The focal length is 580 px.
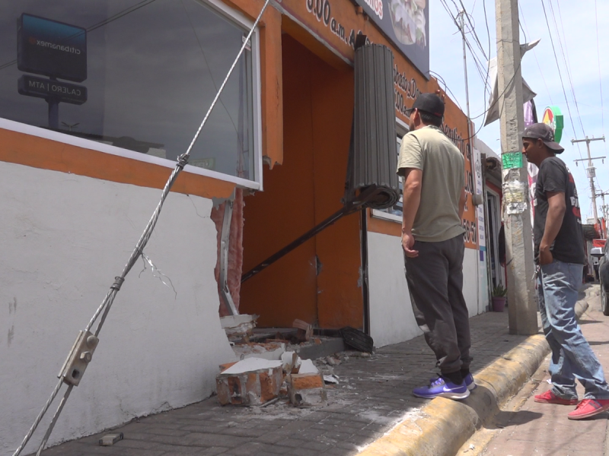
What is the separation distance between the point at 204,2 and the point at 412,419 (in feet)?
10.8

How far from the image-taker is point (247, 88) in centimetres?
483

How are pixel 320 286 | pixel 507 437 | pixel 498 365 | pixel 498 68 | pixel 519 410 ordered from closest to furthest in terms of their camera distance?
pixel 507 437 < pixel 519 410 < pixel 498 365 < pixel 320 286 < pixel 498 68

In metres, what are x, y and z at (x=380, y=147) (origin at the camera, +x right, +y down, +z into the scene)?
(0.77, -0.82, 5.84)

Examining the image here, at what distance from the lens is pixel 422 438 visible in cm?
298

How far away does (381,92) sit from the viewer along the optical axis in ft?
19.8

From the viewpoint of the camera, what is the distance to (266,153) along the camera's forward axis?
478 centimetres

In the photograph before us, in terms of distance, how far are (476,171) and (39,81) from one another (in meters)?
10.7

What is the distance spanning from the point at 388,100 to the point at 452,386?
130 inches

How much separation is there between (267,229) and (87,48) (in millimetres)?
3686

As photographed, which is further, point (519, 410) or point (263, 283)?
point (263, 283)

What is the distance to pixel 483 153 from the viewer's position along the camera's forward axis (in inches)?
528

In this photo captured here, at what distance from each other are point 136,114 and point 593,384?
3511 mm

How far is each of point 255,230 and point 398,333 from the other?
2.23 m

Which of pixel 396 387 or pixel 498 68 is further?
pixel 498 68

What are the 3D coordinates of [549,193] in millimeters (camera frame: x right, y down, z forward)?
(1707, -242, 4020)

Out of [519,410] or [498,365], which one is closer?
[519,410]

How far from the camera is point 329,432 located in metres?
3.05

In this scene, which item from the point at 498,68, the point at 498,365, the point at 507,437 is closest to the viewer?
the point at 507,437

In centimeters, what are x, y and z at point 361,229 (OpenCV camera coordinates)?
(63, 1, 637)

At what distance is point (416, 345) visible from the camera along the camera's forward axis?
6965mm

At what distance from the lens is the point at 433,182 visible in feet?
12.8

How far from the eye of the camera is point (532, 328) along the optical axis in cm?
783
